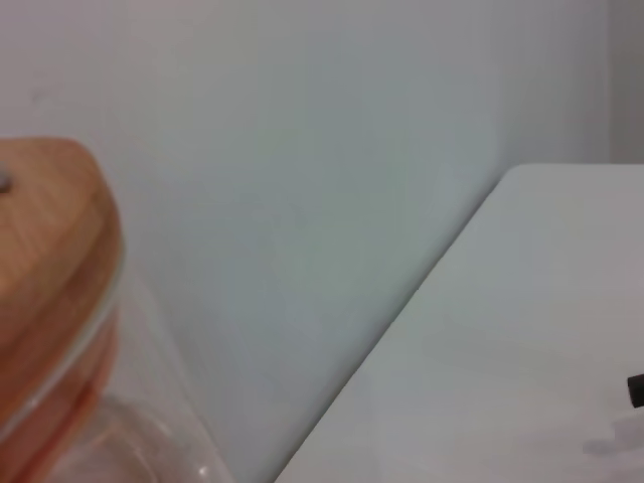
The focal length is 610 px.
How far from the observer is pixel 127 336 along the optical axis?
1.109 ft

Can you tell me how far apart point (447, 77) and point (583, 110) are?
1.530 feet

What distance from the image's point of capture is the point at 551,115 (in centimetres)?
85.7

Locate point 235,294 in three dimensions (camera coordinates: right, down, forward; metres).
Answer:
(-0.052, 0.033, 0.402)

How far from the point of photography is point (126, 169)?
0.33 m

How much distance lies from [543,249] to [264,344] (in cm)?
31.3

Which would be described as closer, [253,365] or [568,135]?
[253,365]

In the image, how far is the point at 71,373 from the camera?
108mm

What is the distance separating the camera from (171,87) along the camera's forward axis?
13.52 inches

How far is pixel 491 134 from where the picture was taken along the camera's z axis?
701 millimetres

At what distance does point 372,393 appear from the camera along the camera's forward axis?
48.5cm

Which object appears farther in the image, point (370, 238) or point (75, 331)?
point (370, 238)

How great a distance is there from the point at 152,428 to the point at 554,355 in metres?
0.30

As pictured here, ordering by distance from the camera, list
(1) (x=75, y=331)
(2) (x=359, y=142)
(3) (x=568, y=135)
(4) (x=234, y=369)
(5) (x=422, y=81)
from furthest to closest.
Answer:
(3) (x=568, y=135) > (5) (x=422, y=81) > (2) (x=359, y=142) > (4) (x=234, y=369) > (1) (x=75, y=331)

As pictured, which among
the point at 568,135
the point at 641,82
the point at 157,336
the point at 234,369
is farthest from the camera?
the point at 641,82

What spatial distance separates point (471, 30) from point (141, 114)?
1.385 feet

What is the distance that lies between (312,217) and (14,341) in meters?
0.37

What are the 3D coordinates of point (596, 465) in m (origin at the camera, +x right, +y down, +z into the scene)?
(0.177, 0.139, 0.390)

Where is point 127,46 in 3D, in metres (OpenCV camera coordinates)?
(-0.097, -0.102, 0.319)

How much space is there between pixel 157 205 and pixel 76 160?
21.0 centimetres

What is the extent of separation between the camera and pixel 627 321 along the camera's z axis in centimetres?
48.9

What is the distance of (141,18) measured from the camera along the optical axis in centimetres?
32.3
